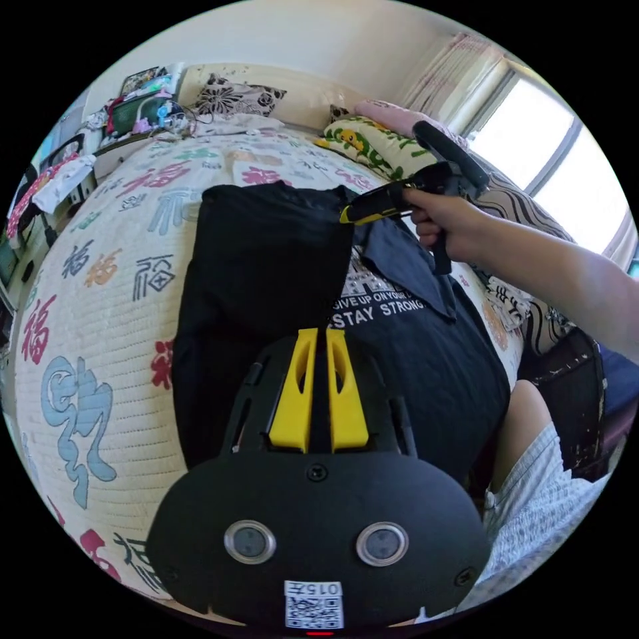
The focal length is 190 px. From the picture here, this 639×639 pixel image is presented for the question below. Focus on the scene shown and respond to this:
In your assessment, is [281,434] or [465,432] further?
[465,432]

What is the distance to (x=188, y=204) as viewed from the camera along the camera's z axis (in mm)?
222

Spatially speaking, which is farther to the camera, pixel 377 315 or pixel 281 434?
pixel 377 315

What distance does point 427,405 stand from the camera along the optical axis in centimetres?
19.2

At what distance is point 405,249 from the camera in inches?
12.89

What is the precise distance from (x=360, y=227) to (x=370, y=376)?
298mm

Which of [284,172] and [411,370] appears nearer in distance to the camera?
[411,370]

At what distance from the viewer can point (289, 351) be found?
0.102 metres

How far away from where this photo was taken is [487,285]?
0.502m

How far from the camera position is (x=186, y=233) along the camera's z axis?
0.640 feet

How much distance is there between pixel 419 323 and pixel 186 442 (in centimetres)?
29.8

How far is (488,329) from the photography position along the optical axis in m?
0.369

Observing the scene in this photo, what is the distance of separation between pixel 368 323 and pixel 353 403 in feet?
0.489

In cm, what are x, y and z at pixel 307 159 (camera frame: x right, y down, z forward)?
(-4.8, -58.9, 50.4)

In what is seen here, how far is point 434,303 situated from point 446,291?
6.4 cm

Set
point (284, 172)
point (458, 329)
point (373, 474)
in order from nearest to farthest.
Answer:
point (373, 474) → point (458, 329) → point (284, 172)

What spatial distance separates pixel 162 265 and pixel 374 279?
0.902ft

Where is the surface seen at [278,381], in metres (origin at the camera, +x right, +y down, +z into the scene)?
(-0.020, 0.026, 0.083)

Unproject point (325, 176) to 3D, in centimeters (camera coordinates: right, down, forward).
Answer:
(1.1, -44.0, 44.5)

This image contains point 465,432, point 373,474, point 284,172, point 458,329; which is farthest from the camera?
point 284,172

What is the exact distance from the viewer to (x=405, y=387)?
0.634 ft

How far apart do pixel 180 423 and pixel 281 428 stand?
113 millimetres

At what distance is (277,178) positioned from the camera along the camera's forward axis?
349 mm
